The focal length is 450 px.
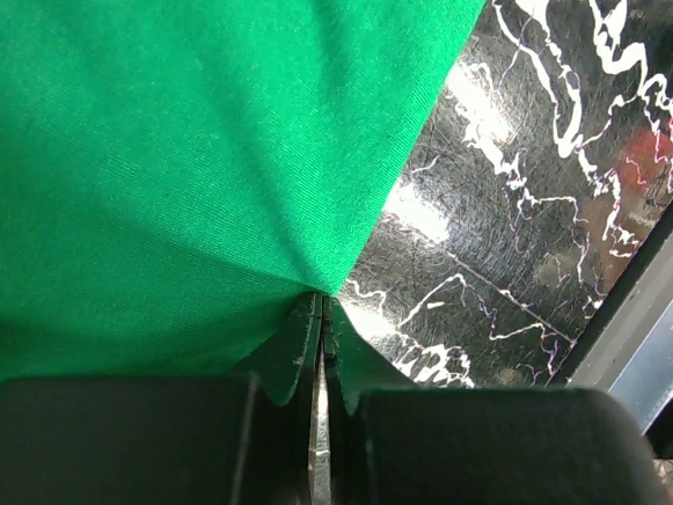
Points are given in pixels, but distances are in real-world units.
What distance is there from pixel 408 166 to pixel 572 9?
9.1 centimetres

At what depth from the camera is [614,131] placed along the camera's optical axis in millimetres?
233

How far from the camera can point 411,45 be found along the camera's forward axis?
0.127 m

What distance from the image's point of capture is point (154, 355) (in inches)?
5.00

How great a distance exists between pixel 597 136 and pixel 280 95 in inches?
7.16

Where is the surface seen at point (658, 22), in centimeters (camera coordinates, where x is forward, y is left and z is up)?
(21.1, -15.0, 10.7)

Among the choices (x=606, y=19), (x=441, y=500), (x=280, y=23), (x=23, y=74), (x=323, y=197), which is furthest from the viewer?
(x=606, y=19)

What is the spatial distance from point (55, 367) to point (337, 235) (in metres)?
0.084

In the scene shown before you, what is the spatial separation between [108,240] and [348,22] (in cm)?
8.0

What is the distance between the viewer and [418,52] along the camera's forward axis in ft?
0.422

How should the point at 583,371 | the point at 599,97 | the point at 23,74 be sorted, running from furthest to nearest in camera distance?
the point at 583,371 > the point at 599,97 > the point at 23,74

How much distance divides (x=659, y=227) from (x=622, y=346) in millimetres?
128

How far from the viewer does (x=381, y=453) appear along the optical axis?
33mm

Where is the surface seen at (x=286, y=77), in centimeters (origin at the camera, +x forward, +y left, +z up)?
(11.2, 1.2, 4.4)

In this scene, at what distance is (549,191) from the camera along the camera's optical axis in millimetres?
220

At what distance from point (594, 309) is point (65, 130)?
0.358m

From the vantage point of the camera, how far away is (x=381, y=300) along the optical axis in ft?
0.587

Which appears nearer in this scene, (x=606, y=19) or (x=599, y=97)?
(x=606, y=19)

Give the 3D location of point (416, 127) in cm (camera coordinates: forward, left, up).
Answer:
(14.0, -2.5, 3.9)

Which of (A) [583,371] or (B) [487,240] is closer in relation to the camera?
(B) [487,240]

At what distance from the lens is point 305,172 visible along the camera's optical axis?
0.125 m

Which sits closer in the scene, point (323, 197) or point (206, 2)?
point (206, 2)

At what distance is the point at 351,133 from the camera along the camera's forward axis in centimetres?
12.8
